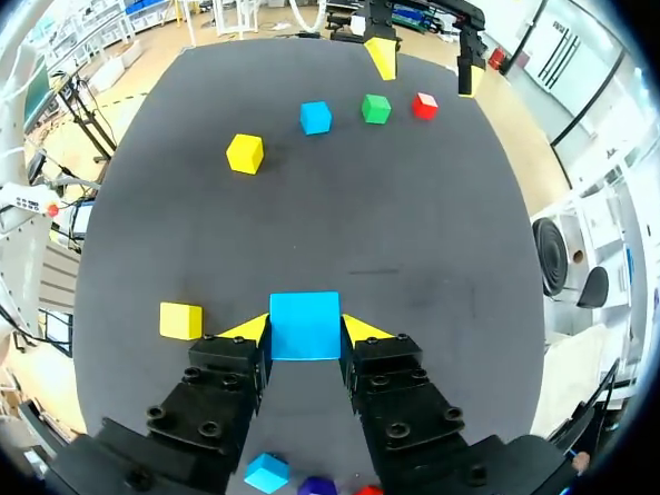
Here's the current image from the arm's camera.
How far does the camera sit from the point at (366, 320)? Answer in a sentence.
The depth of the point at (366, 320) is 8.5 inches.
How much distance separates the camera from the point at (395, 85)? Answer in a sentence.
The distance from the camera to the point at (395, 85) comes out to 13.2 inches.
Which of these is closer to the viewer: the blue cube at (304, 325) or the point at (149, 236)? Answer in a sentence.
Of the blue cube at (304, 325) and the point at (149, 236), the lower depth value goes to the blue cube at (304, 325).
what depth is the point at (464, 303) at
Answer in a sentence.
From where the picture was taken, the point at (464, 303) is about 9.3 inches away.
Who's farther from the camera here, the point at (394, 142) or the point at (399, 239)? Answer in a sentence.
When the point at (394, 142) and the point at (399, 239) are compared by camera distance, the farther is the point at (394, 142).
